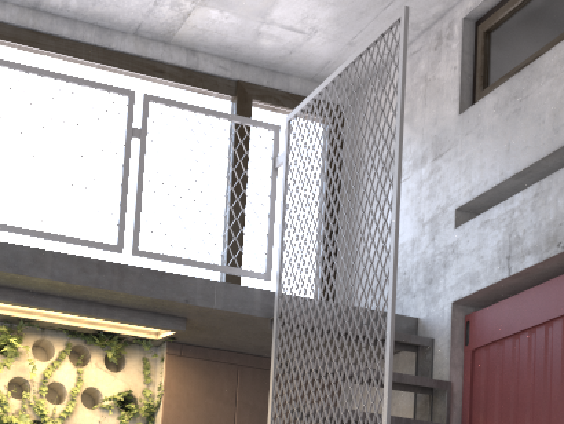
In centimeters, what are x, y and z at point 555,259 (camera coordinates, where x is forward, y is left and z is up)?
(628, -138, -25)

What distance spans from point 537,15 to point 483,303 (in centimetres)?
157

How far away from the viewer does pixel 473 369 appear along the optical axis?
22.5ft

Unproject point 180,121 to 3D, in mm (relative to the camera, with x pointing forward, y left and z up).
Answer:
(8250, 668, 571)

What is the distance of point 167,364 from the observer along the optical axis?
7.45 m

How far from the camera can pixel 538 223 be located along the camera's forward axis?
6.42 metres

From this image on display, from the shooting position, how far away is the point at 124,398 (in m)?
7.61

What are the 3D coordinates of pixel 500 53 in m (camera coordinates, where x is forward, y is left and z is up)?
(7.37, -1.24, 0.87)

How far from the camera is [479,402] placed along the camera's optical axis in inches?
265

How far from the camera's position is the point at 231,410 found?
7531mm

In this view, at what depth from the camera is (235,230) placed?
26.7 feet

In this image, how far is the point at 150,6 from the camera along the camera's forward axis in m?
7.94

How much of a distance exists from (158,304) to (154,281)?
158 millimetres

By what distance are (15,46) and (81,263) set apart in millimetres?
1967

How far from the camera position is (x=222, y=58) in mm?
8495

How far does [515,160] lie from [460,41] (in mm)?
1134

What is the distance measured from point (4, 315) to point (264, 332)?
1.55m

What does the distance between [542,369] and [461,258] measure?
1.00 metres
